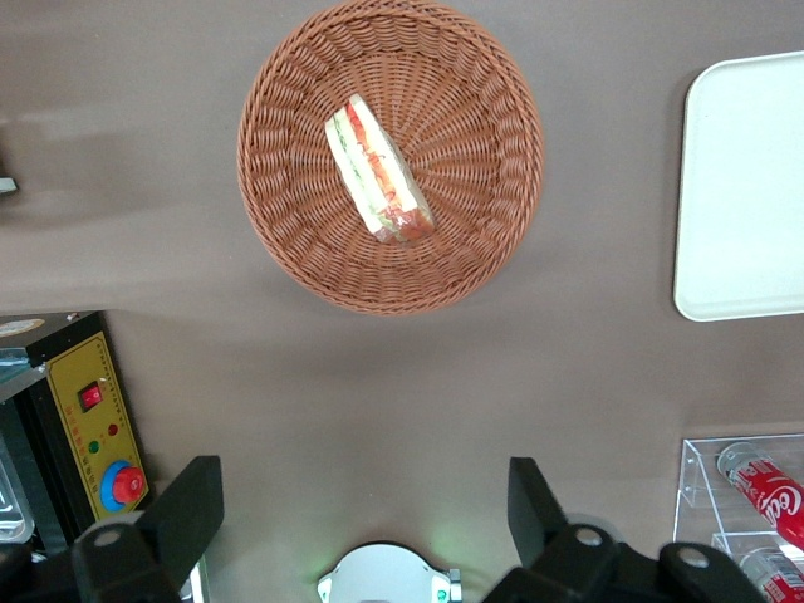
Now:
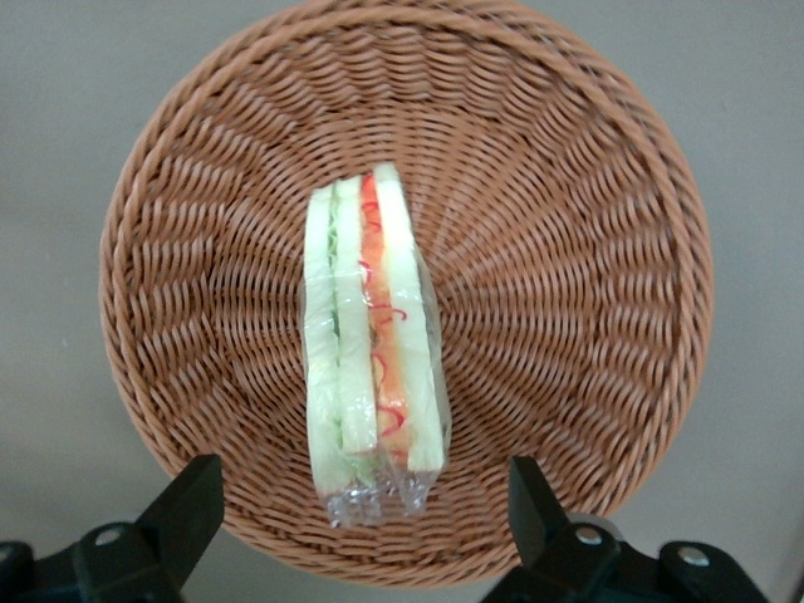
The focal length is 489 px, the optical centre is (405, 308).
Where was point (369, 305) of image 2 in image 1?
[368, 159]
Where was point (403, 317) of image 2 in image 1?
[383, 157]
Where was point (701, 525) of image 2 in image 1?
[603, 231]
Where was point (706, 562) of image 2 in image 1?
on the gripper
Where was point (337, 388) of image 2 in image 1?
[366, 194]
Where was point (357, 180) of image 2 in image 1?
[343, 109]
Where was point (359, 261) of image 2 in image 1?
[357, 143]
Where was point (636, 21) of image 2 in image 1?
out of view
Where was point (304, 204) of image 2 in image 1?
[323, 133]
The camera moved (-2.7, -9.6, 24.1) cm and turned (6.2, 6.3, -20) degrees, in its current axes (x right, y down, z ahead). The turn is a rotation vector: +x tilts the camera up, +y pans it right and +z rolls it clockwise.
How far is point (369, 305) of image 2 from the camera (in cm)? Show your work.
Match in image 1: (368, 159)
Lens distortion: small
With the camera's turn undone = (368, 159) rotated by (-6.2, -6.3, 20) degrees = (360, 200)
Parallax in y = 200 - 305 = -105 px
Pixels from centre = 200 - 308 = -108 px
Depth = (focal length × move down - pixels from centre × move ahead) / parallax = (489 × (-9.6) - (-108) × 24.1) / (-105) = (-4694.4 - (-2602.8)) / (-105) = -2091.6 / (-105) = 19.9 cm
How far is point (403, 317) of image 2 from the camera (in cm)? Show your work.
Match in image 1: (383, 157)
Lens distortion: small
With the camera's turn undone = (383, 157) rotated by (-6.2, -6.3, 20) degrees = (374, 204)
Parallax in y = 204 - 317 = -113 px
Pixels from centre = 204 - 308 = -104 px
Depth = (focal length × move down - pixels from centre × move ahead) / parallax = (489 × (-9.6) - (-104) × 24.1) / (-113) = (-4694.4 - (-2506.4)) / (-113) = -2188 / (-113) = 19.4 cm
